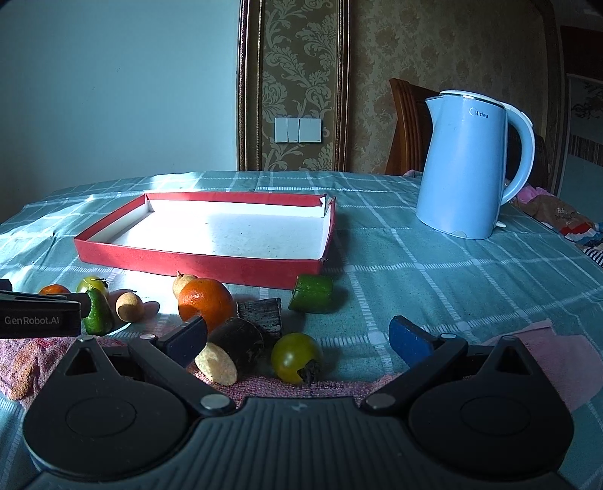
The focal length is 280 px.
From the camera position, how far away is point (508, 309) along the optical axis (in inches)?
9.26

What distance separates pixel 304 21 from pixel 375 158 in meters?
0.643

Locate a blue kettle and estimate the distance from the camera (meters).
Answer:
(467,169), 0.361 meters

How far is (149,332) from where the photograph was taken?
8.06 inches

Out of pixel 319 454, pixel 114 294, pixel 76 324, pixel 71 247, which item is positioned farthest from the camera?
pixel 71 247

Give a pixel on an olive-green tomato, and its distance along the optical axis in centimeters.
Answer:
(296, 357), 15.9 centimeters

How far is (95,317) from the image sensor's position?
184 millimetres

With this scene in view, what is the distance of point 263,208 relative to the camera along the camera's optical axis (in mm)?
422

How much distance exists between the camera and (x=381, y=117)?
1063 mm

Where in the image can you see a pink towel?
(546, 362)

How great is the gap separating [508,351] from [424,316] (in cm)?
17.3

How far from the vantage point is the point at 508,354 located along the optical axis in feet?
0.222

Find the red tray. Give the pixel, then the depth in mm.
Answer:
(196,265), 260 mm

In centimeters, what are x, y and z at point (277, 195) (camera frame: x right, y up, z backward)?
(-3.1, 8.2, -41.7)

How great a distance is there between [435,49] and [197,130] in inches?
46.13

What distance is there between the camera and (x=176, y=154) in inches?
34.47

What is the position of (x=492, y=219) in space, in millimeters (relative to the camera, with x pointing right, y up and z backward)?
(321, 51, -386)

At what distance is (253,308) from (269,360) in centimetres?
3.8

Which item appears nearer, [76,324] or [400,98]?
[76,324]

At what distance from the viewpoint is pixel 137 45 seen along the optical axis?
2.138 feet

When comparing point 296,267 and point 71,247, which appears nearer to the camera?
point 296,267
